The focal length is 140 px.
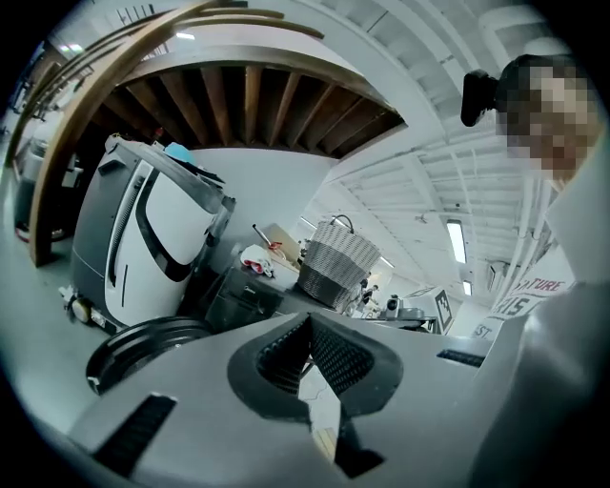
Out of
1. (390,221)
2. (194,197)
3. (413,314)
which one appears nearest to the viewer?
(413,314)

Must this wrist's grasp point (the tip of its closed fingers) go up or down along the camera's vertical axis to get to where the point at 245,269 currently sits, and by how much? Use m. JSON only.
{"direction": "down", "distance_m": 0.058}

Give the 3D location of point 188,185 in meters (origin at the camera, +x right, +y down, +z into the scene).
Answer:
(-0.493, -0.241, 0.481)

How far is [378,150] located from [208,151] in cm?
197.7

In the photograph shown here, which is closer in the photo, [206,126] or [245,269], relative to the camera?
[245,269]

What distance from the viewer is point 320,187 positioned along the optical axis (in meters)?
2.11

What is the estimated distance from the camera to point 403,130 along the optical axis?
91.2 centimetres

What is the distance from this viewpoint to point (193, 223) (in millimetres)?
543

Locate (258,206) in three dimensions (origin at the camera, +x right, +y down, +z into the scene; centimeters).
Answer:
(-61.0, -47.2, 178.5)

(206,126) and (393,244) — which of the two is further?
(393,244)

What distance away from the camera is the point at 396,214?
264.7 cm

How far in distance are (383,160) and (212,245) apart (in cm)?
203.5

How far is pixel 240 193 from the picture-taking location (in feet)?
5.41

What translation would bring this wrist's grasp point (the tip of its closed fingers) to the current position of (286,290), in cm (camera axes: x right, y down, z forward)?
(-9.6, 16.1, 51.8)

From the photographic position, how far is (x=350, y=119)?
3.757 ft

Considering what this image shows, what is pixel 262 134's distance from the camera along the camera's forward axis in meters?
1.42

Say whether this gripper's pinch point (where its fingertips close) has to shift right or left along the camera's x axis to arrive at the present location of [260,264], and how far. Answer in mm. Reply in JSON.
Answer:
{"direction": "left", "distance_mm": 210}

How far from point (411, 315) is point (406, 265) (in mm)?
5875

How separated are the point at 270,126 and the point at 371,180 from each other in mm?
1777

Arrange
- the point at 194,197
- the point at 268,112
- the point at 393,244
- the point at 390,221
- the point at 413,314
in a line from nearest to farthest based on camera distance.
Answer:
the point at 413,314 → the point at 194,197 → the point at 268,112 → the point at 390,221 → the point at 393,244

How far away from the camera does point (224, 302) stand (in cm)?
50.9

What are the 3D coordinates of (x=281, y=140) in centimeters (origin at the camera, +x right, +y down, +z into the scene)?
(-31.1, -131.5, 161.1)

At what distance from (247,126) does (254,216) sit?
1052mm

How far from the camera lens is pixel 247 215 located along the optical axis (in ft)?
5.74

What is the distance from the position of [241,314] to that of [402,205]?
2.79 metres

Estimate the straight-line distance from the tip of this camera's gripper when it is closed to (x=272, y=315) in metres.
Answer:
0.55
